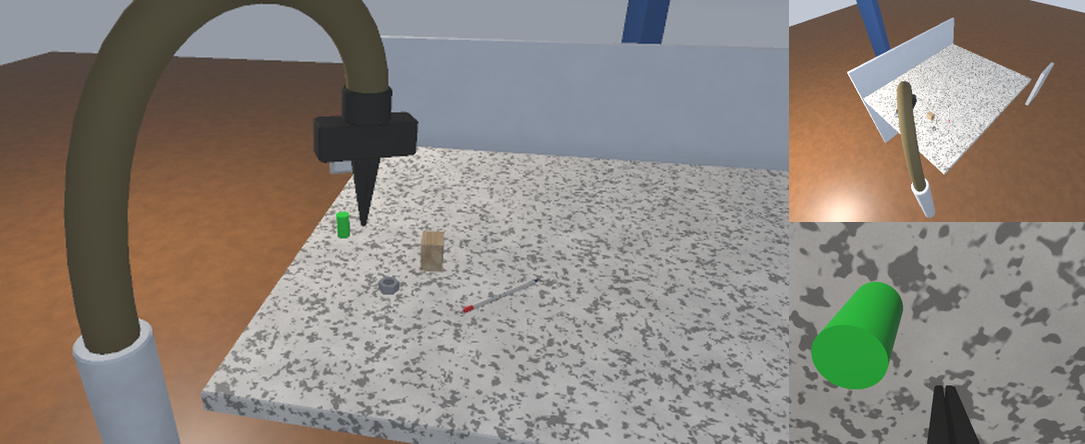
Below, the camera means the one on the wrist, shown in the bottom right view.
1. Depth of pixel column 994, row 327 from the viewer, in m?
From the lens, pixel column 994, row 327 is about 0.107 m away.
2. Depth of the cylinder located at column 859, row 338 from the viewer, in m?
From the lens, the cylinder located at column 859, row 338 is about 0.063 m away.
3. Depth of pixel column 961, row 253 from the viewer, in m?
From the lens, pixel column 961, row 253 is about 0.092 m away.
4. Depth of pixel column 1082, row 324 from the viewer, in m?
From the lens, pixel column 1082, row 324 is about 0.107 m away.
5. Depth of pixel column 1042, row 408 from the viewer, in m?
From the lens, pixel column 1042, row 408 is about 0.130 m away.
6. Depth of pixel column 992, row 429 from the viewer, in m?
From the lens, pixel column 992, row 429 is about 0.137 m away.
